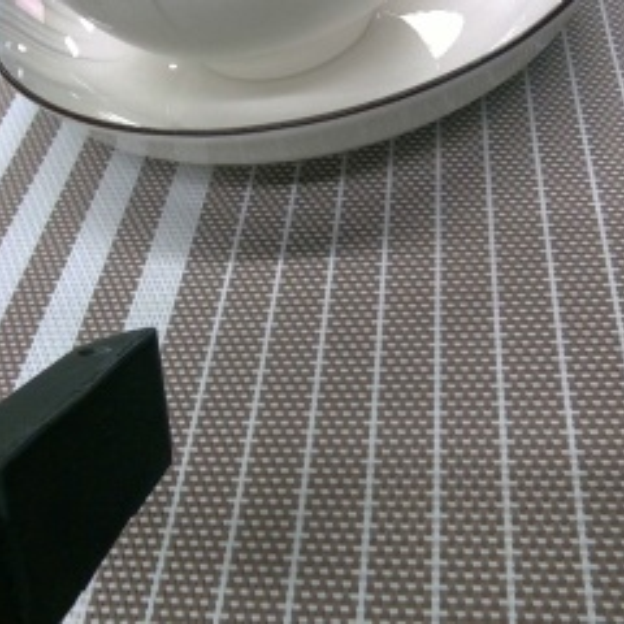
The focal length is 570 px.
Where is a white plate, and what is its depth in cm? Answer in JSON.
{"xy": [443, 48], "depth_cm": 16.5}
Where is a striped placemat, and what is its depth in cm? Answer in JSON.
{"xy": [445, 305], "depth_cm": 12.6}
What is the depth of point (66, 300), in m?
0.141
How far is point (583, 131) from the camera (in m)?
0.150
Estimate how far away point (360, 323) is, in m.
0.127
